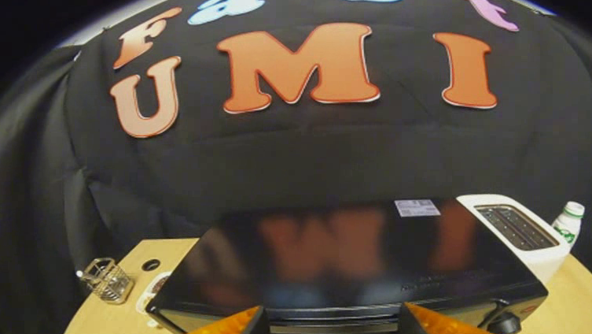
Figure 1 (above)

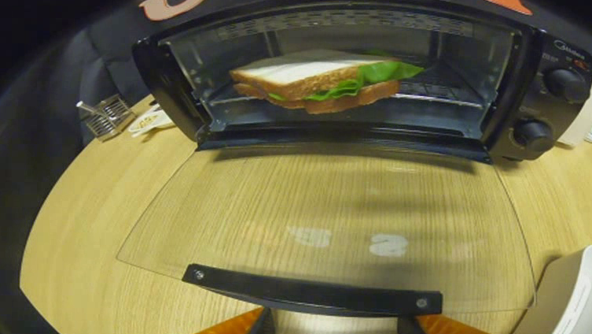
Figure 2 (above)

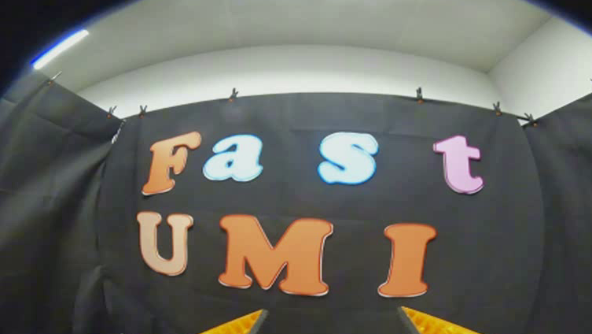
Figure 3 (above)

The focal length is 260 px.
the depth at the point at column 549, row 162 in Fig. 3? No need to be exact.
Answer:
63 centimetres.
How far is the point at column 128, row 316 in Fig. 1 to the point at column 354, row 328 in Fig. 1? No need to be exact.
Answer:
55 centimetres.
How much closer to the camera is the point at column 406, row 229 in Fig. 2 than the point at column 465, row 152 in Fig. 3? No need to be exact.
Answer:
54 centimetres.
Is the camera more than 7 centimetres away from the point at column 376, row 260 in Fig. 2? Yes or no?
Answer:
Yes.
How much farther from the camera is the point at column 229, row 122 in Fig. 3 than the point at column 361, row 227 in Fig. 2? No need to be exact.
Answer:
69 centimetres.
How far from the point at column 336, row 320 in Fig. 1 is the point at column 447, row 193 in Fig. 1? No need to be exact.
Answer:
60 centimetres.
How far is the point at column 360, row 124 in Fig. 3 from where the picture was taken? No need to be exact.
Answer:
79 centimetres.
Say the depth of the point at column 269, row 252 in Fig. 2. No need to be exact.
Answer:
19 centimetres.
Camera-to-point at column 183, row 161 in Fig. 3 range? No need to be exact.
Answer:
86 centimetres.
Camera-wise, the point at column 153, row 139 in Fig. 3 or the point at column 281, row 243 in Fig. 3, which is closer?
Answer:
The point at column 281, row 243 in Fig. 3.
